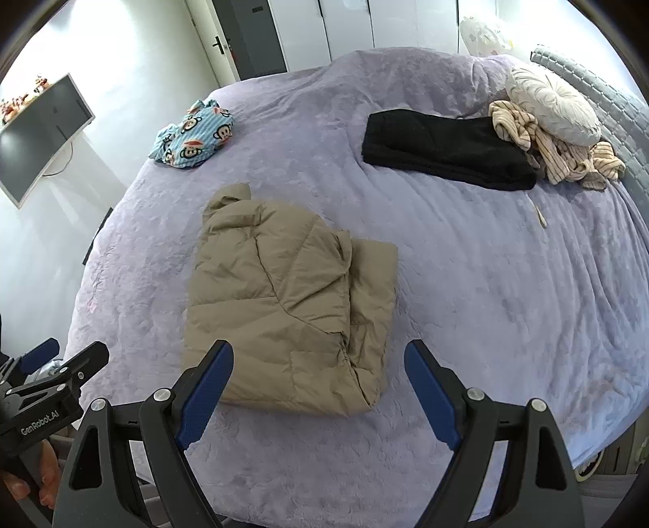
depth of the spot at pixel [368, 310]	30.7 cm.
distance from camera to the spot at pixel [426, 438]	27.5 cm.
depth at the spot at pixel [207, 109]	62.8 cm.
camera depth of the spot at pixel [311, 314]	28.9 cm.
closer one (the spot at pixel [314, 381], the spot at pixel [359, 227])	The spot at pixel [314, 381].
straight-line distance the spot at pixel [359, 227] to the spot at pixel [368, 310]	20.7 cm.
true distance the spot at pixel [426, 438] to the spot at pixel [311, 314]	24.6 cm.
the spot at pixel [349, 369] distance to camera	27.0 cm.
